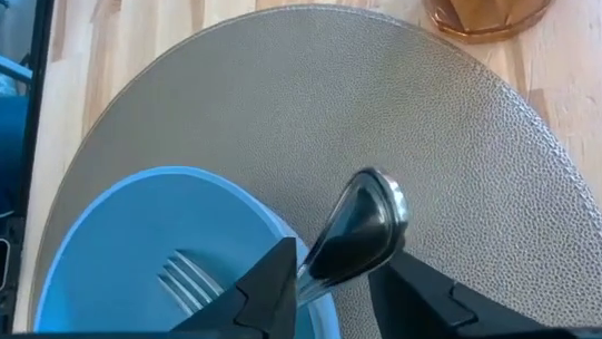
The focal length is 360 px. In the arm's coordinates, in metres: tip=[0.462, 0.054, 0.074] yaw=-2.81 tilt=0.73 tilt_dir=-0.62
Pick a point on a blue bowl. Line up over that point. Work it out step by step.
Blue bowl: pixel (118, 230)
Spot straight below the gripper: (340, 257)
Error right in the image ≈ -0.122 m
Error up in the image ≈ 0.015 m
Image right, in the arm's axes = (cos(yaw), sin(yaw)) = (cos(-2.81), sin(-2.81)) = (-0.946, -0.326)
Image up, in the arm's axes = (-sin(yaw), cos(yaw)) = (0.326, -0.946)
Move = error right × image right + error up × image up = -0.122 × (-0.946, -0.326) + 0.015 × (0.326, -0.946) = (0.120, 0.026) m
New position = tip + move = (0.462, 0.054) + (0.120, 0.026) = (0.582, 0.080) m
Length of the move = √(0.120² + 0.026²) = 0.123 m
Lined up before moving (within 0.02 m)? 0.123 ≥ 0.02, so no
